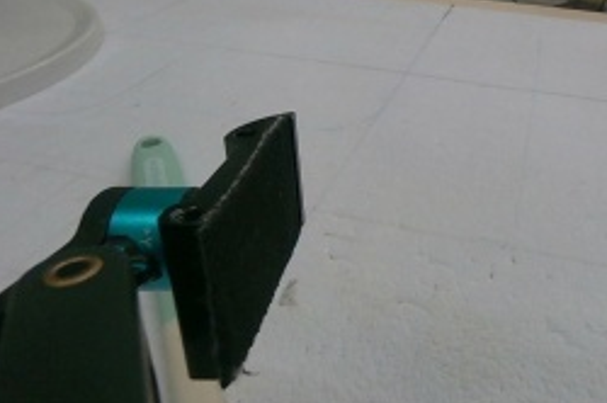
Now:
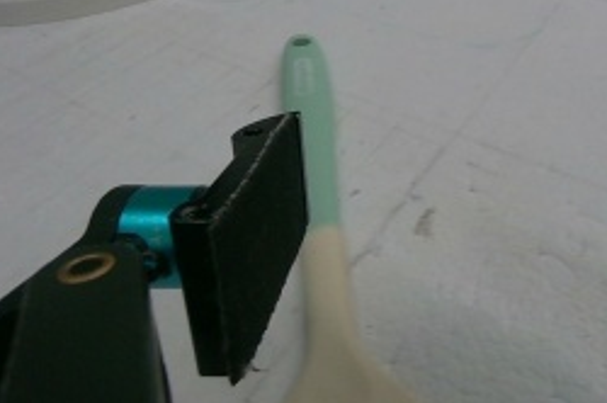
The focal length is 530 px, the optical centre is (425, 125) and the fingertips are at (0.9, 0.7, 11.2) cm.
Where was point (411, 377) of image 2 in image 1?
out of view
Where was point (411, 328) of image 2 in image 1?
[283, 394]
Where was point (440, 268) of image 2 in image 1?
[306, 332]
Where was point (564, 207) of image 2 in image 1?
[416, 258]
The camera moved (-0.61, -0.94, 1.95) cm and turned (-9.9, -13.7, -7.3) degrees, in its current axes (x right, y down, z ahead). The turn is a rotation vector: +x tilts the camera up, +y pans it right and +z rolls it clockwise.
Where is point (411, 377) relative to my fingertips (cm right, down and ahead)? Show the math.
In image 1: out of view, so can't triangulate
Depth ≈ 12.5 cm
Right of the camera = (x - centre x) × depth / focal length = (411 - 425) × 12.5 / 530 = -0.3 cm
Down from the camera = (y - centre y) × depth / focal length = (377 - 125) × 12.5 / 530 = 5.9 cm
Offset = (right, down, depth) - fingertips = (-0.3, 5.9, 12.5) - (0.9, 0.7, 11.2) = (-1.2, 5.2, 1.3) cm
Between the fingers? no
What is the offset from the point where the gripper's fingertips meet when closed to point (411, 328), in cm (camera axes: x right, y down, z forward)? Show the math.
In image 1: (283, 394)
Lens distortion: small
Without the rotation = (283, 394) rotated by (9.9, 13.7, 7.3) degrees = (394, 269)
Parallax in y = 269 - 328 = -59 px
Pixels from centre = 269 - 125 = 144 px
Depth = (focal length × move down - pixels from centre × move ahead) / parallax = (530 × (-0.94) - 144 × 1.95) / (-59) = (-498.2 - 280.8) / (-59) = -779 / (-59) = 13.2 cm
Right of the camera = (x - centre x) × depth / focal length = (411 - 425) × 13.2 / 530 = -0.3 cm
Down from the camera = (y - centre y) × depth / focal length = (328 - 125) × 13.2 / 530 = 5.1 cm
Offset = (right, down, depth) - fingertips = (-0.3, 5.1, 13.2) - (0.9, 0.7, 11.2) = (-1.2, 4.4, 2.0) cm
Between the fingers? no
